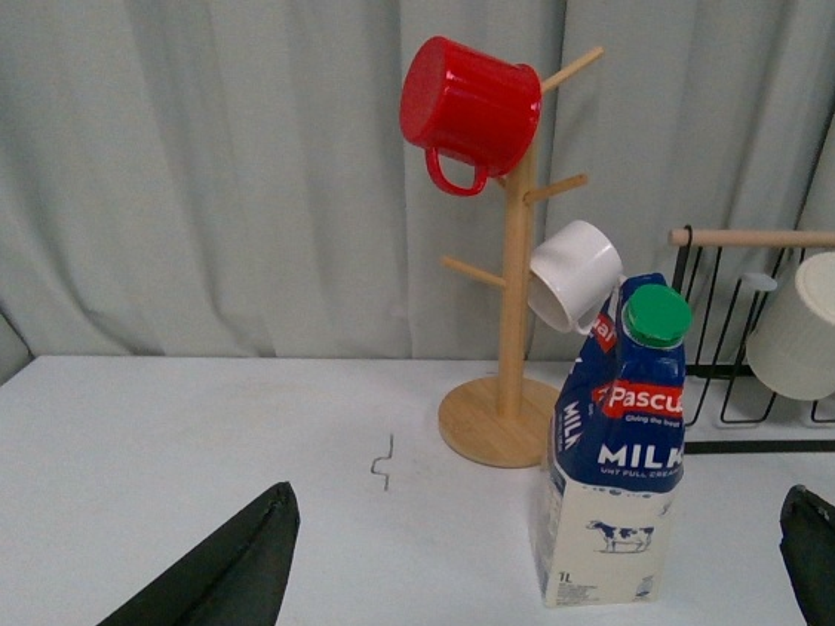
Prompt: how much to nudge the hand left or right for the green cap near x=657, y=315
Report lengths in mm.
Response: right by 79

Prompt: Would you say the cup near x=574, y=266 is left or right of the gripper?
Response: right

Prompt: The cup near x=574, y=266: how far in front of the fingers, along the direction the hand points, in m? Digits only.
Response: 0.367

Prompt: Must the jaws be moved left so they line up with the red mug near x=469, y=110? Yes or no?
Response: yes

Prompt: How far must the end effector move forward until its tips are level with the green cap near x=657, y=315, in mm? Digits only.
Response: 178

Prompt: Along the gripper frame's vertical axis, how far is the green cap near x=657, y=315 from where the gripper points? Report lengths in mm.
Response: down by 51

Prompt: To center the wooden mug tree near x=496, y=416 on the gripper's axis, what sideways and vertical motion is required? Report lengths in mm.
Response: right by 11 / down by 239

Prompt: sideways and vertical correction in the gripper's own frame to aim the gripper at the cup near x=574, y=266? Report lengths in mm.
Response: right by 71 / down by 97

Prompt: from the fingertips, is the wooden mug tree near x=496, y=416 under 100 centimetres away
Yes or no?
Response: yes

